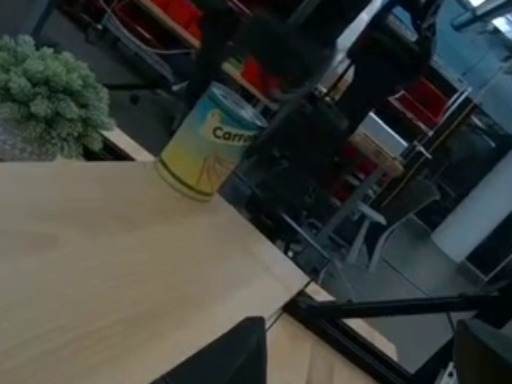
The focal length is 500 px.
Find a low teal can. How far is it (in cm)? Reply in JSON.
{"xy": [221, 126], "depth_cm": 45.9}
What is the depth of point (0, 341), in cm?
22.8
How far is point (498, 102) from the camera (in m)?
4.127
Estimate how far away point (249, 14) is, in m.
0.438
